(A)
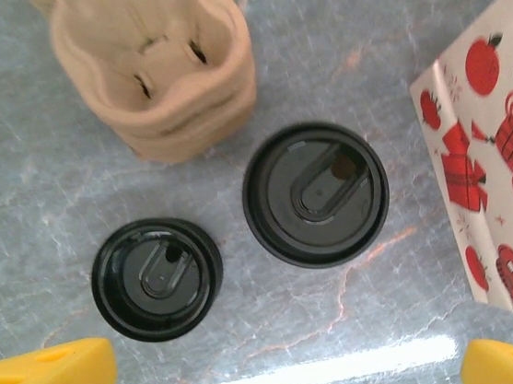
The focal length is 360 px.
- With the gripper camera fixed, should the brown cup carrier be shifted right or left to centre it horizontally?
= right
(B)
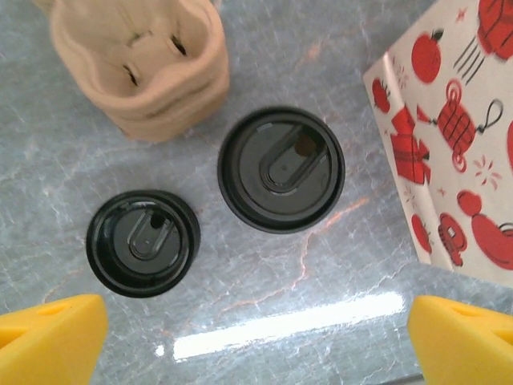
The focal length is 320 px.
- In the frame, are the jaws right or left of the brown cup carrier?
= right
